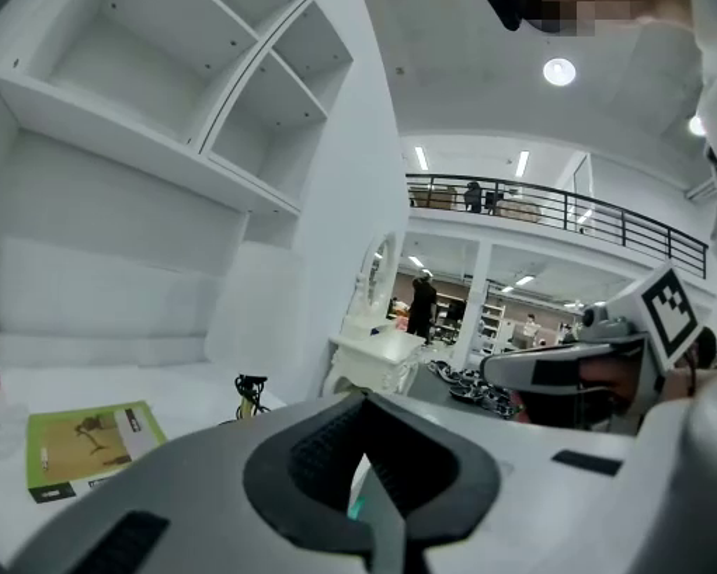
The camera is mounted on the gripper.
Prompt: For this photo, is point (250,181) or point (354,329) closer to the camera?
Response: point (250,181)

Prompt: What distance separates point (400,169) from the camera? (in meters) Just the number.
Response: 1.84

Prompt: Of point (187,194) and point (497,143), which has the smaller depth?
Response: point (187,194)

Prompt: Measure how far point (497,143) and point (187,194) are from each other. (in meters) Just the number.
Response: 5.88

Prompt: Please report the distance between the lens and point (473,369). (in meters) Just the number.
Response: 3.62

